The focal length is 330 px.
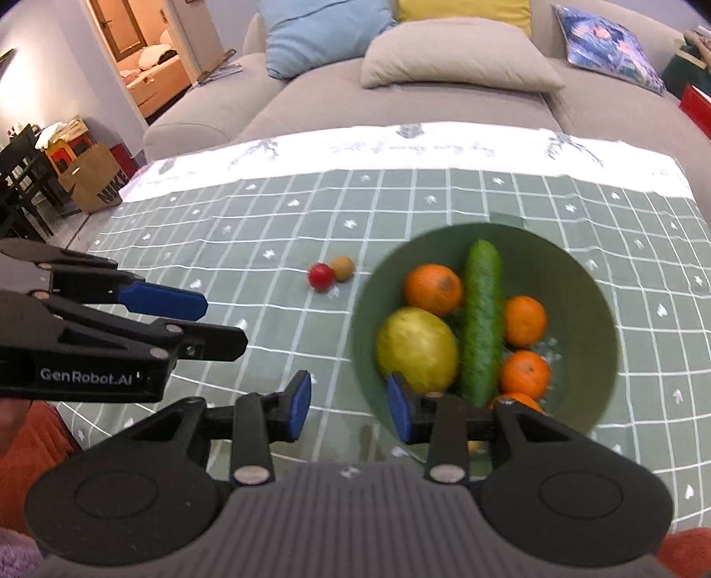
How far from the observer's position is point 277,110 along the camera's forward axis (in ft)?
2.32

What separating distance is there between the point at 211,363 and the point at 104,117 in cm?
226.1

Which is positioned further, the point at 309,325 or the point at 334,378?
the point at 309,325

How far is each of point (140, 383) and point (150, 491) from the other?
62 mm

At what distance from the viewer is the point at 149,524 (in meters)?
0.04

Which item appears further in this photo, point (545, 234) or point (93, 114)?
point (93, 114)

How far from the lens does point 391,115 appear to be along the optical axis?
56.3 centimetres

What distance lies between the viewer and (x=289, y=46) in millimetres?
807

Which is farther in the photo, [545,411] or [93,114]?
[93,114]

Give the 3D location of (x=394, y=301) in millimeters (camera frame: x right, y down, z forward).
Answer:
(35, 1, 270)

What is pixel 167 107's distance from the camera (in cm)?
269.5

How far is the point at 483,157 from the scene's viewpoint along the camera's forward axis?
43.8 centimetres

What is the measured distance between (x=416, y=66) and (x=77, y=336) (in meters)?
0.74

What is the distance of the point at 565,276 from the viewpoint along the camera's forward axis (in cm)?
23.1

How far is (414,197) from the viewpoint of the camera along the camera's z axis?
1.349ft

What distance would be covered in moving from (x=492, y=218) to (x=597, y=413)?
0.875ft

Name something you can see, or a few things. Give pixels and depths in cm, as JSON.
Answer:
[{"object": "cucumber", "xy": [482, 324], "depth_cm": 24.0}, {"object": "beige sofa", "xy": [399, 102], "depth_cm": 58.3}, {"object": "yellow-green fruit", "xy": [417, 346], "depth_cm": 22.7}]

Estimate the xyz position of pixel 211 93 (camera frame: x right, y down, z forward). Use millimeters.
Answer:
(-399, -590, 755)
